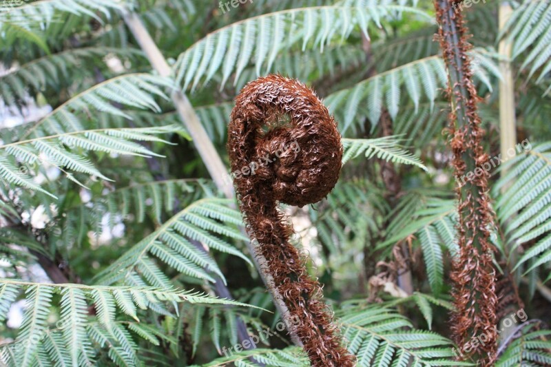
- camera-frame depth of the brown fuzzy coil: 674 millimetres
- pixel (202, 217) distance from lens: 876 millimetres
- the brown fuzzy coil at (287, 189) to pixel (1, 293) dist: 269 millimetres
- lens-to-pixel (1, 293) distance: 694 millimetres
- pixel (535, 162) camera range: 909 millimetres
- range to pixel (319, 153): 660 millimetres
